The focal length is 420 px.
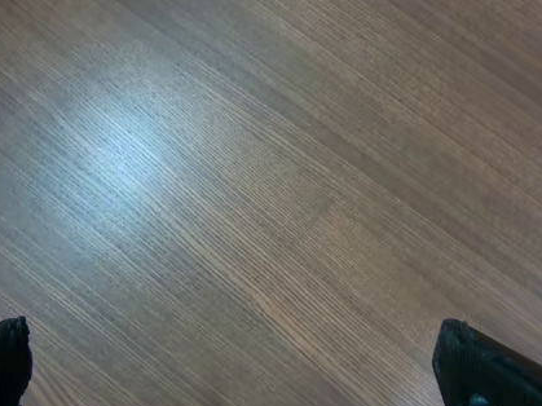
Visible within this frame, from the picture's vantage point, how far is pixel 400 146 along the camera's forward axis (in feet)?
1.115

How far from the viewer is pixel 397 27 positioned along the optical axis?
36.3 cm

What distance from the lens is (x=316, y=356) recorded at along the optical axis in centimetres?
29.8

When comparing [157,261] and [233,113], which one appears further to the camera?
[233,113]

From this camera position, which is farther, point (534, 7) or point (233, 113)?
point (534, 7)

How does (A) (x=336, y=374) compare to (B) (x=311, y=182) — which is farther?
(B) (x=311, y=182)

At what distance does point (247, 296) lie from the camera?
0.300 metres

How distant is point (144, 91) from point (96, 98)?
0.037 meters

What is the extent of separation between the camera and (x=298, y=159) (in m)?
0.326

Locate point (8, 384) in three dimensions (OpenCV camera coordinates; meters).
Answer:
(-0.055, 0.038, 0.084)

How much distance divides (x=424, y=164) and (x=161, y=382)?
253 millimetres

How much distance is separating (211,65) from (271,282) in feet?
0.579

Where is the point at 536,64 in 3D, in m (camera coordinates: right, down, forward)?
(0.226, -0.119, 0.373)

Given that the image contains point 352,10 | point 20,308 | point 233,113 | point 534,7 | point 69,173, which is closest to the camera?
point 20,308

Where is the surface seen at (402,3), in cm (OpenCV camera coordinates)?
(11.4, -17.3, 36.9)

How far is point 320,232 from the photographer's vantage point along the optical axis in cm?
31.7

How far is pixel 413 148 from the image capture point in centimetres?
34.1

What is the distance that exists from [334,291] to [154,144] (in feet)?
0.565

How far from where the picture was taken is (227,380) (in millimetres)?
286

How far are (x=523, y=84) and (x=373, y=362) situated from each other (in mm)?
262

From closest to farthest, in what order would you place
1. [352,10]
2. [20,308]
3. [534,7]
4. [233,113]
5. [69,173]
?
[20,308] → [69,173] → [233,113] → [352,10] → [534,7]

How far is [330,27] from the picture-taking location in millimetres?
354

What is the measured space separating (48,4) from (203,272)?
0.827 ft
